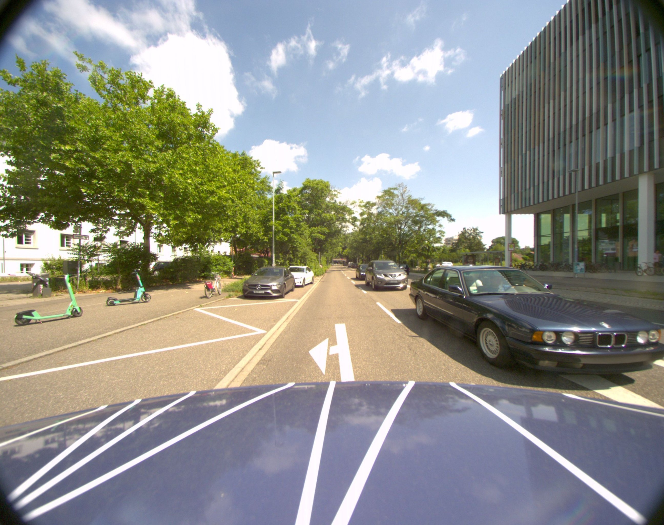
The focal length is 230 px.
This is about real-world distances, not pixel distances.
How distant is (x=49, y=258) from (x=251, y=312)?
25719 mm

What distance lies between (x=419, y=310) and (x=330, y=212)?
36.1 meters

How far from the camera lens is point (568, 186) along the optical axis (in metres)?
23.9

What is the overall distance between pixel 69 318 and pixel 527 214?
148ft

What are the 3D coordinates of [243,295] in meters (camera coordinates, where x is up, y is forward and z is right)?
(-1.32, 10.17, -3.92)

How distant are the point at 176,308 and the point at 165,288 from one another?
6.76 m

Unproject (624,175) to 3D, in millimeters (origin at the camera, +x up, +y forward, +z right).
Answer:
(7311, 19133, 23902)

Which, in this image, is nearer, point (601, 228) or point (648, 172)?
point (648, 172)

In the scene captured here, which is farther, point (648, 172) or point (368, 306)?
point (648, 172)

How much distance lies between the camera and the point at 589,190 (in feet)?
74.0

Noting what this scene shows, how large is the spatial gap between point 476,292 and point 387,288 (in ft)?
26.9

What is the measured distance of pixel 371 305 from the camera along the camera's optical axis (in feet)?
27.6

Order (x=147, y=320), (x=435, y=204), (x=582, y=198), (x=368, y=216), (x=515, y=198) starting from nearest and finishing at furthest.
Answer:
1. (x=147, y=320)
2. (x=582, y=198)
3. (x=515, y=198)
4. (x=435, y=204)
5. (x=368, y=216)

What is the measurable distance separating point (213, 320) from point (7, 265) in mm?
24236

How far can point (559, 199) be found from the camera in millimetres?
25680

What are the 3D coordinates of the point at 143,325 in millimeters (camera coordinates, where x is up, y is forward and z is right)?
(-1583, 6080, -4961)

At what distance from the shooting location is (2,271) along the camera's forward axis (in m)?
17.8

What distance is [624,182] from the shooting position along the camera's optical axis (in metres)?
20.3

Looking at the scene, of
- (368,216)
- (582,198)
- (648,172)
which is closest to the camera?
(648,172)

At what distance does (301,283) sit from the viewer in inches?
599

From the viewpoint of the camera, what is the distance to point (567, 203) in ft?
90.2

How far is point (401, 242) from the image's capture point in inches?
1804

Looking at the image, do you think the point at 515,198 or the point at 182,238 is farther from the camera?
the point at 515,198
